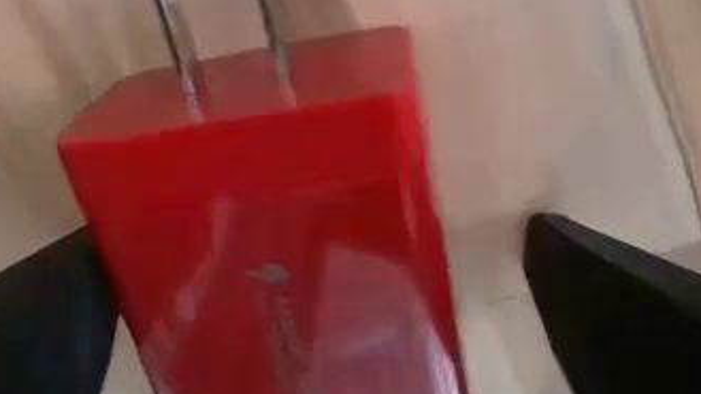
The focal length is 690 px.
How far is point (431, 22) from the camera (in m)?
0.087
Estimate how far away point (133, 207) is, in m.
0.080
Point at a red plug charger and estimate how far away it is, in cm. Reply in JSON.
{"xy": [263, 201], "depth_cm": 7.7}
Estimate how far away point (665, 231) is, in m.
0.095
